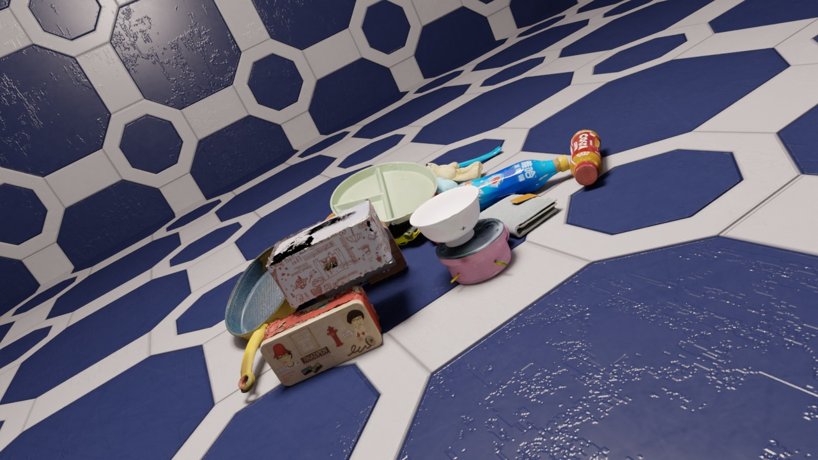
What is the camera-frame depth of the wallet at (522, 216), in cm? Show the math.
Edges: (479, 217), (555, 202)
True size parallel to the image plane ≈ 13.9 cm
Size in pixels = √((555 − 479)² + (217 − 202)²) = 77 px
Focal length ≈ 590 px
Depth = focal length × true size / size in pixels = 590 × 13.9 / 77 = 106.5 cm
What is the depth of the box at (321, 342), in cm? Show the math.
Edges: (265, 360), (376, 311)
True size parallel to the image plane ≈ 18.3 cm
Size in pixels = √((376 − 265)² + (360 − 311)²) = 121 px
Depth = focal length × true size / size in pixels = 590 × 18.3 / 121 = 89.2 cm
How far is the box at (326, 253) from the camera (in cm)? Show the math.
Edges: (275, 283), (388, 229)
True size parallel to the image plane ≈ 20.6 cm
Size in pixels = √((388 − 275)² + (283 − 229)²) = 125 px
Depth = focal length × true size / size in pixels = 590 × 20.6 / 125 = 97.2 cm
